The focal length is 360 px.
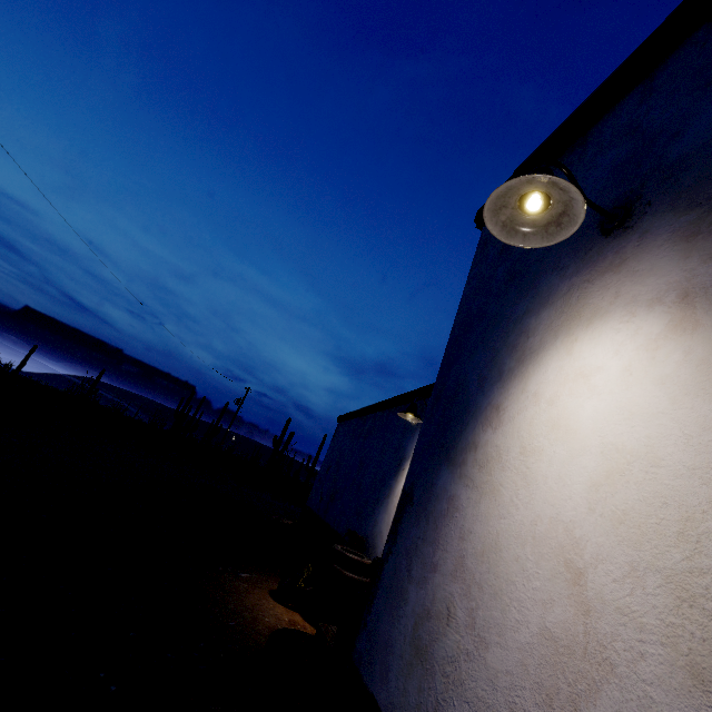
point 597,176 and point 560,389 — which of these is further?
point 597,176

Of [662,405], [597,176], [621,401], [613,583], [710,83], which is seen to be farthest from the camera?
[597,176]

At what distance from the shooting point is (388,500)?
6.82m

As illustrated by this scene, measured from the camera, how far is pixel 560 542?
1432mm

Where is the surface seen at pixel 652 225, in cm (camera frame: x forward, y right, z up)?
(171, 143, 63)

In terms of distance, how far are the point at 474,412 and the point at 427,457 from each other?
573 millimetres

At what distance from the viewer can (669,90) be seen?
2.03 m

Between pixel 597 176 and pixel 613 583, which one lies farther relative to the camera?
pixel 597 176

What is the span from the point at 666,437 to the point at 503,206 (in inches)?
50.3

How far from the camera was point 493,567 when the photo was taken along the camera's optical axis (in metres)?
1.69

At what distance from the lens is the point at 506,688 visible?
1.37 metres

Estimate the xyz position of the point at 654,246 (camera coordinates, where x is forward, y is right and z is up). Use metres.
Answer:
(1.65, 1.38, 0.51)

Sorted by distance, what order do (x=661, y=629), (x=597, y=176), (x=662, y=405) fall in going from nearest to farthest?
1. (x=661, y=629)
2. (x=662, y=405)
3. (x=597, y=176)

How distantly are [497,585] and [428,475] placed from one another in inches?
39.8

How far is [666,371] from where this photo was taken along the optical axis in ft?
4.40

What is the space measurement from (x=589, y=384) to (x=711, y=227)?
0.77 m

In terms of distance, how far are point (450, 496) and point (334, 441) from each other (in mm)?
11333

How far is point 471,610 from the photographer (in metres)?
1.70

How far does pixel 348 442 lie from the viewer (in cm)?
1132

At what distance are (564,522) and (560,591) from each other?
25 centimetres

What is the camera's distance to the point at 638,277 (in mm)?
1655

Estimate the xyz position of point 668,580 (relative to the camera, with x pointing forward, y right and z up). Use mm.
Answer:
(1062, 930, -668)

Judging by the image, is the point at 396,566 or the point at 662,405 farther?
the point at 396,566
